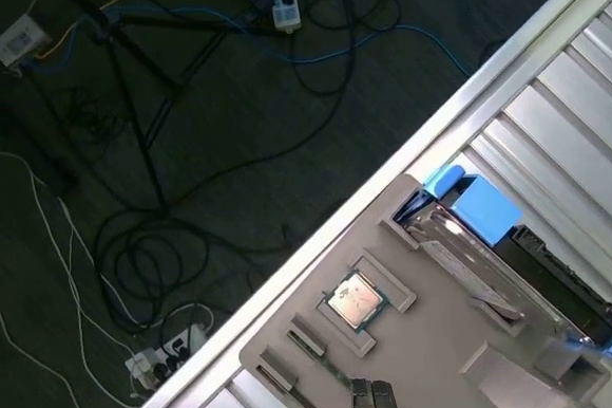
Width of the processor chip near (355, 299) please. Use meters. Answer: Edge to edge, the processor chip near (355, 299) spans 0.035 m.
